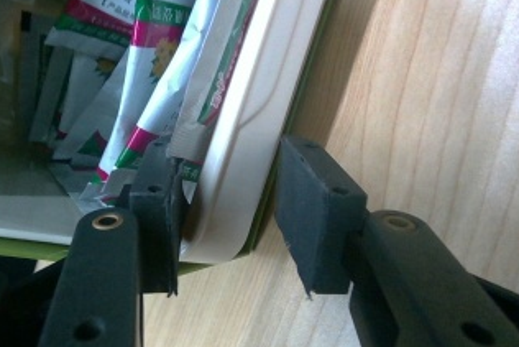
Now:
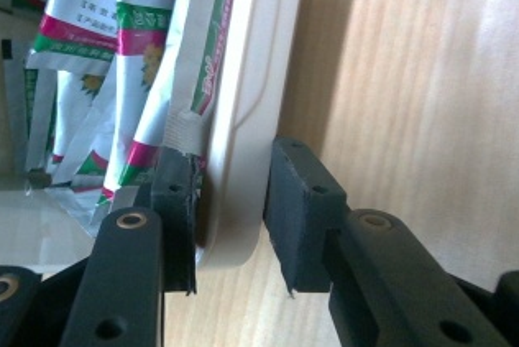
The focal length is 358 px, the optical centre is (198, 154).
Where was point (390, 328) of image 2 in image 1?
on the gripper
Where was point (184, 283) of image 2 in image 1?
on the gripper
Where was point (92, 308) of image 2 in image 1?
on the gripper
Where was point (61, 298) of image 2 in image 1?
on the gripper
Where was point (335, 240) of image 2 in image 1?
on the gripper
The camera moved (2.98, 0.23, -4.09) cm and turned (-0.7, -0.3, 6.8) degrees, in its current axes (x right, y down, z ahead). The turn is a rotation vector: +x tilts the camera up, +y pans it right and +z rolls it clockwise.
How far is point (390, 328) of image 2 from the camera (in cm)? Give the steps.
Match in image 1: it moves with the camera, so can't triangulate
Estimated depth ≈ 4.9 cm
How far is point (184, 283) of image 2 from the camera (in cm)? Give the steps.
Match in image 1: it moves with the camera, so can't triangulate
Estimated depth ≈ 8.0 cm
